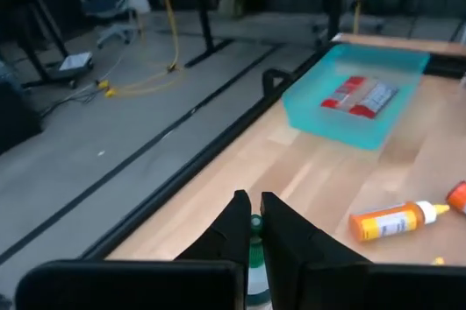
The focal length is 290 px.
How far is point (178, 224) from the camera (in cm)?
42.7
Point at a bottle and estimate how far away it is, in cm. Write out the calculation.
Position in the image: (374, 225)
Edges: (350, 229), (448, 207)
Size in pixels = √((448 - 350)² + (229 - 207)²) = 100 px
True size ≈ 12.4 cm
Distance from the camera = focal length · true size / size in pixels = 290 · 12.4 / 100 = 36.0 cm
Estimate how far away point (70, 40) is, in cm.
421.3
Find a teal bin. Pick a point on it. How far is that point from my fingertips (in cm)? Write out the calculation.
Where the fingertips would meet: pixel (251, 204), depth ≈ 11.0 cm
Teal bin: pixel (393, 65), depth ≈ 58.9 cm
Ahead = object depth - fingertip depth = 58.9 - 11.0 = 47.9 cm
Right of the fingertips ≈ 34.1 cm
Down from the fingertips ≈ -20.8 cm
Straight-line distance = √(ahead² + right² + down²) = √(47.9² + 34.1² + (-20.8)²) = 62.4 cm
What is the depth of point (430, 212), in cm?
33.8
